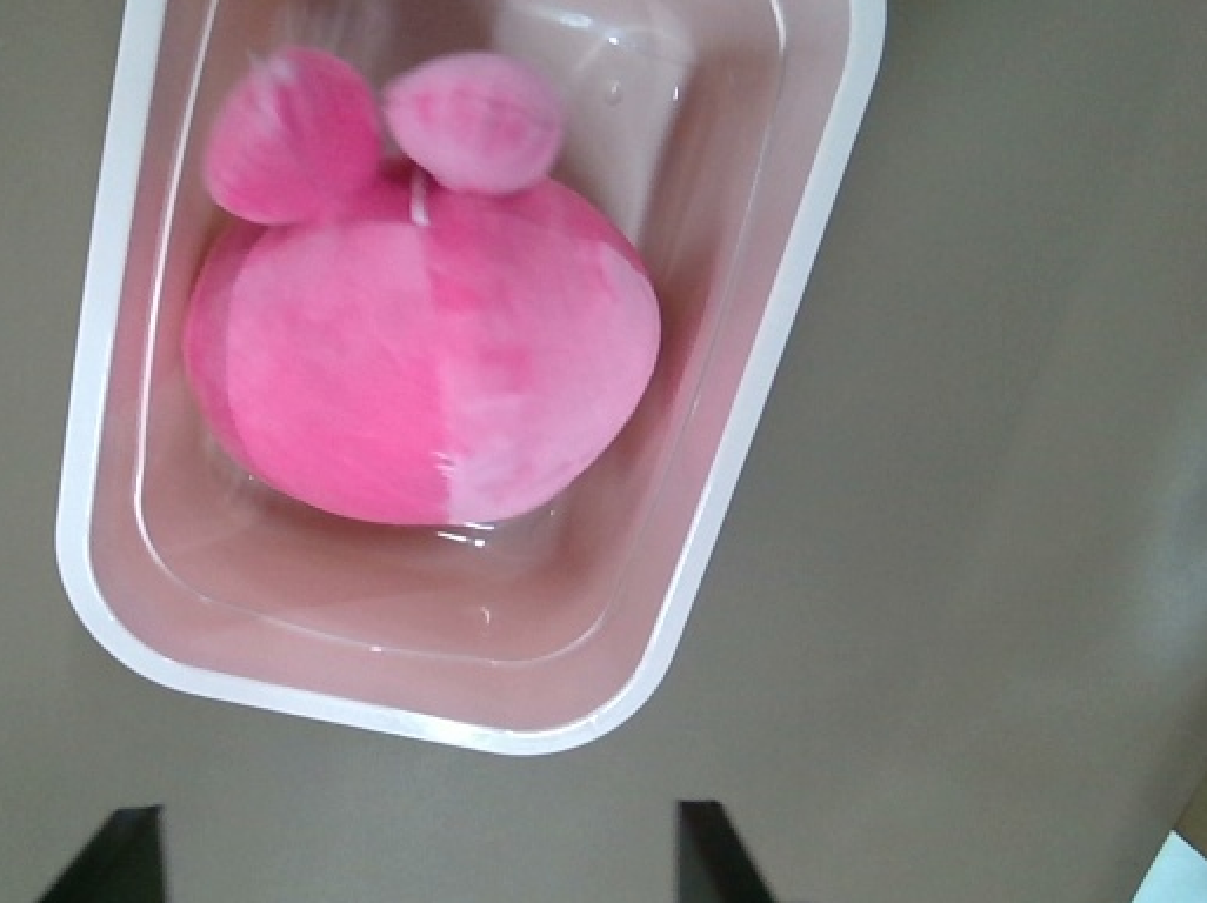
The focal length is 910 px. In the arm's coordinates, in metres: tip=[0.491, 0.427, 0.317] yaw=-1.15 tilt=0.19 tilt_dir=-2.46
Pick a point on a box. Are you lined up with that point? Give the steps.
Box: at (707, 52)
Spot straight below the gripper: (421, 517)
Gap right in the image ≈ 0.131 m
Gap up in the image ≈ 0.173 m
Image right, in the arm's axes = (cos(yaw), sin(yaw)) = (cos(-1.15), sin(-1.15)) = (0.408, -0.913)
Image up, in the arm's axes = (-sin(yaw), cos(yaw)) = (0.913, 0.408)
Move = gap right × image right + gap up × image up = 0.131 × (0.408, -0.913) + 0.173 × (0.913, 0.408) = (0.211, -0.049) m
Target = tip + move = (0.491, 0.427) + (0.211, -0.049) = (0.702, 0.378) m
Length of the move = √(0.211² + (-0.049)²) = 0.217 m
Lined up (within 0.02 m)? 0.217 ≥ 0.02, so no
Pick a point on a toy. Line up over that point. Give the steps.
Toy: at (419, 337)
Spot straight below the gripper: (421, 517)
Gap right in the image ≈ 0.002 m
Gap up in the image ≈ 0.067 m
Image right, in the arm's axes = (cos(yaw), sin(yaw)) = (cos(-1.15), sin(-1.15)) = (0.408, -0.913)
Image up, in the arm's axes = (-sin(yaw), cos(yaw)) = (0.913, 0.408)
Move = gap right × image right + gap up × image up = 0.002 × (0.408, -0.913) + 0.067 × (0.913, 0.408) = (0.062, 0.026) m
Target = tip + move = (0.491, 0.427) + (0.062, 0.026) = (0.553, 0.453) m
Length of the move = √(0.062² + 0.026²) = 0.067 m
Lined up before the move (within 0.02 m)? 0.067 ≥ 0.02, so no
